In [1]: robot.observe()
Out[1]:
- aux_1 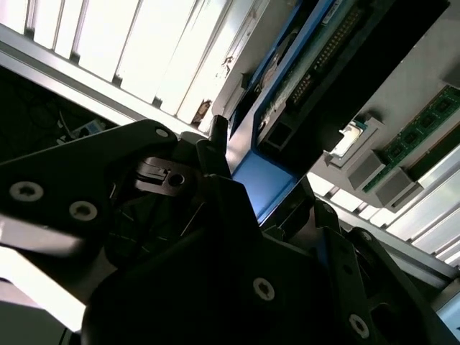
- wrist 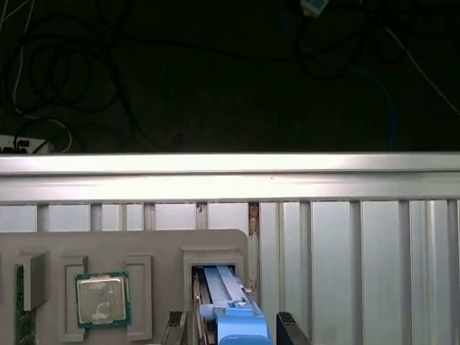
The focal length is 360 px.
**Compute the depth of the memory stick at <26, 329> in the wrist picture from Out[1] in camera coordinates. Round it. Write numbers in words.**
Twenty-three centimetres.

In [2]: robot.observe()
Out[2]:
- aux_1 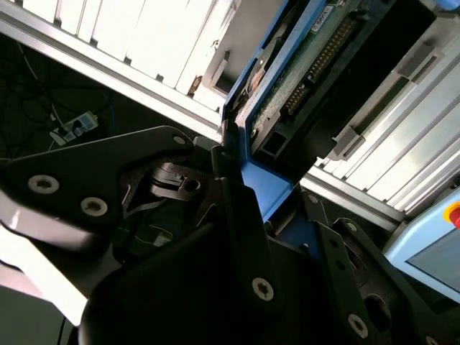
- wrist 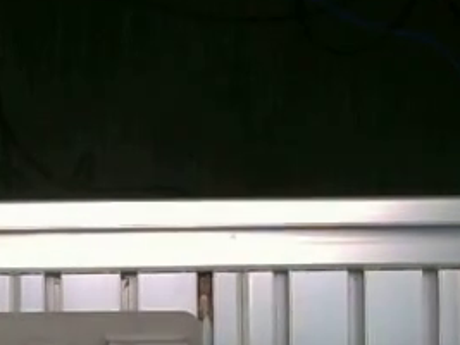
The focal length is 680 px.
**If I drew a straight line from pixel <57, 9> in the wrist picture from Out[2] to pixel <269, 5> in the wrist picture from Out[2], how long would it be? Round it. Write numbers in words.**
Thirty-seven centimetres.

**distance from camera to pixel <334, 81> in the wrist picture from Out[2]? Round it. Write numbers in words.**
One hundred twenty-seven centimetres.

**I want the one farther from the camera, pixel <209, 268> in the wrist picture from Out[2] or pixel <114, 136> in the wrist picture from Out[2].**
Pixel <114, 136> in the wrist picture from Out[2].

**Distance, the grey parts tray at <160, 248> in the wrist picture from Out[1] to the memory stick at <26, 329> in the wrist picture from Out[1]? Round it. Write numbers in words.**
Eleven centimetres.

